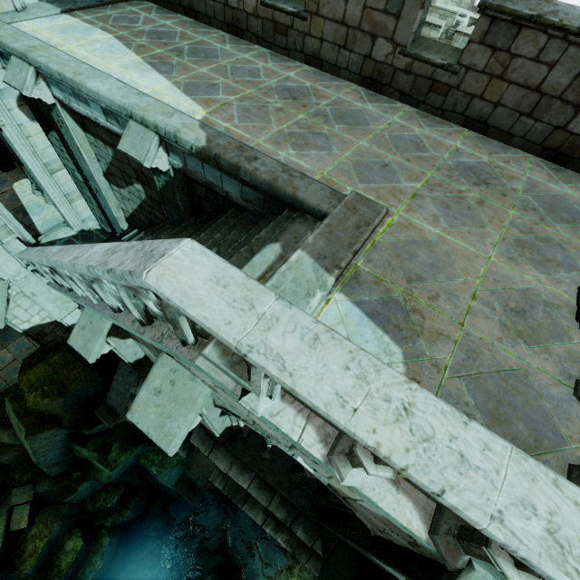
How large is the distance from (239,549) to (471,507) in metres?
22.2

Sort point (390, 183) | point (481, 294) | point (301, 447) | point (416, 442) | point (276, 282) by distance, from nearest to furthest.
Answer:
point (416, 442), point (301, 447), point (276, 282), point (481, 294), point (390, 183)

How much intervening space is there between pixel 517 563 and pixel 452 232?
11.0 ft

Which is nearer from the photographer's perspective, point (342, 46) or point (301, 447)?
point (301, 447)

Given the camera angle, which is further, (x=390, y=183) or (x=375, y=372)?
(x=390, y=183)

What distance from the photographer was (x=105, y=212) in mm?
8922

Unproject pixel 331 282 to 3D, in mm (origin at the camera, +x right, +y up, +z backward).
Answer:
(438, 82, -3082)

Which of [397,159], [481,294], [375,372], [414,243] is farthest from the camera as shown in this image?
[397,159]

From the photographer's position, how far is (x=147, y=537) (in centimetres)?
1720

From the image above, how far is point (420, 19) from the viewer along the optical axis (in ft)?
16.6

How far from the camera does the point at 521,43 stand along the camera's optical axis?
4.44 m

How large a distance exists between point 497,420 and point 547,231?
307 centimetres

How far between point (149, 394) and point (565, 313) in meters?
4.92

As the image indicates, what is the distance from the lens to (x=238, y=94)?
5.34 meters

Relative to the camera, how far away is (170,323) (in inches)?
98.0

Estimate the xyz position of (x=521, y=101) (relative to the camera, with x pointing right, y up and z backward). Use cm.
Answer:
(389, 316, -487)

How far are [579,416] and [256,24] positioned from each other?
8.68m

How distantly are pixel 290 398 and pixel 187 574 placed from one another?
69.2 feet

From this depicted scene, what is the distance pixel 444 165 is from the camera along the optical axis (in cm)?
475

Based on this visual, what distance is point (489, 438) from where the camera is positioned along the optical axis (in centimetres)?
128

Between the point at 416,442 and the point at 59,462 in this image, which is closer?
the point at 416,442

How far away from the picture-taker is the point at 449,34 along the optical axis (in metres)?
20.2

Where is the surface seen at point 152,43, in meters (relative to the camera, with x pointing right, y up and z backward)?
(-2.93, 5.28, -6.20)
